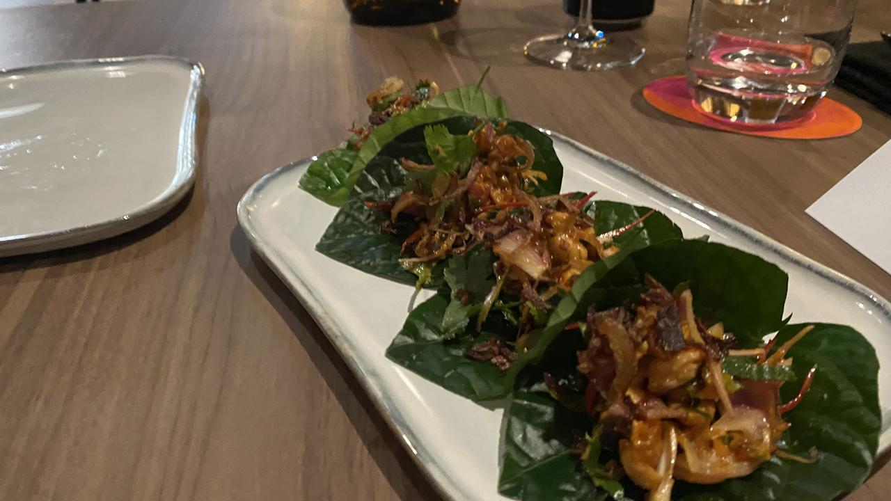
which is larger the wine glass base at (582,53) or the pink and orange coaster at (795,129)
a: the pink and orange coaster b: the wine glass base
a
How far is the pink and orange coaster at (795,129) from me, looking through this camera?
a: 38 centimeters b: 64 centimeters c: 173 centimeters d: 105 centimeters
a
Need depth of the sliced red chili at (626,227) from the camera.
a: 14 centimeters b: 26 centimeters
b
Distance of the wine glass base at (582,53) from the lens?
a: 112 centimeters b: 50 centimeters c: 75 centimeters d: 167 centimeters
b
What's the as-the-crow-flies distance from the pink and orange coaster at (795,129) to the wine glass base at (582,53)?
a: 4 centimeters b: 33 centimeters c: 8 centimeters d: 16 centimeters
d
